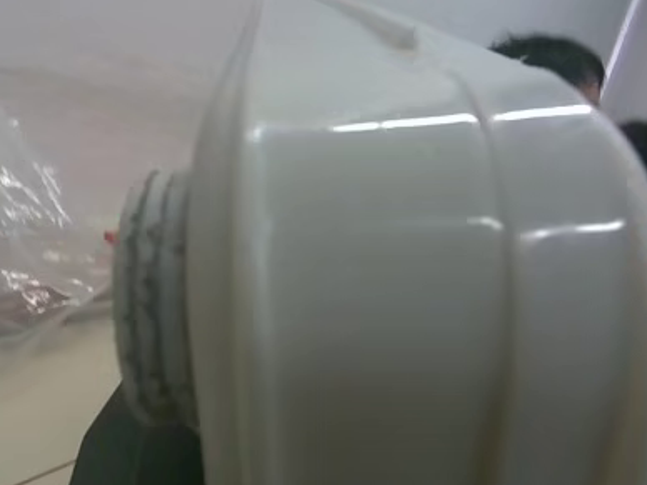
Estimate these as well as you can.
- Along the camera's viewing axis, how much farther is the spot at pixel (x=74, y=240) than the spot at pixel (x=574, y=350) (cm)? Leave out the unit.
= 47.6
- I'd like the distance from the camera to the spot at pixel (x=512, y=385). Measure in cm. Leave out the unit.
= 5.4
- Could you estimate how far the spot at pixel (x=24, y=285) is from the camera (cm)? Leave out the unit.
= 47.7
